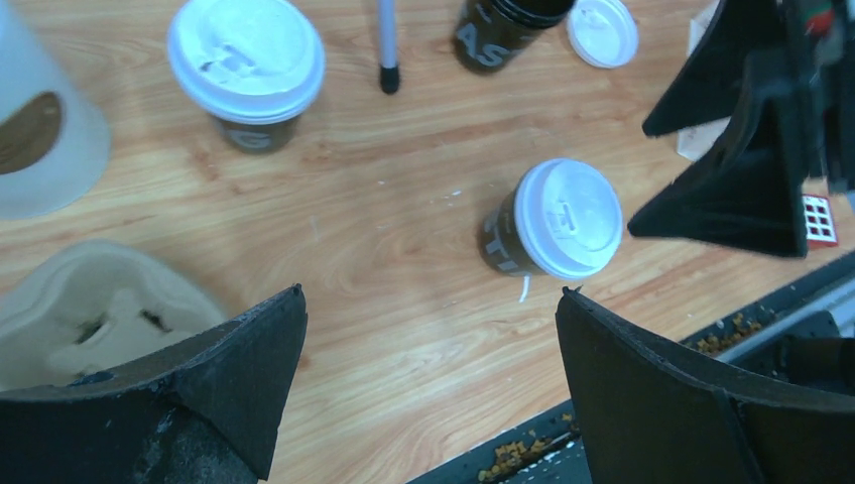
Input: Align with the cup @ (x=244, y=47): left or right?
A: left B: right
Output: A
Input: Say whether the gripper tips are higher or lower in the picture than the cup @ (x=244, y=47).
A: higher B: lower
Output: B
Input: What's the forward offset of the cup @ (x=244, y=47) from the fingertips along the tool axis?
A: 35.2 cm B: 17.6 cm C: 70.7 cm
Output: B
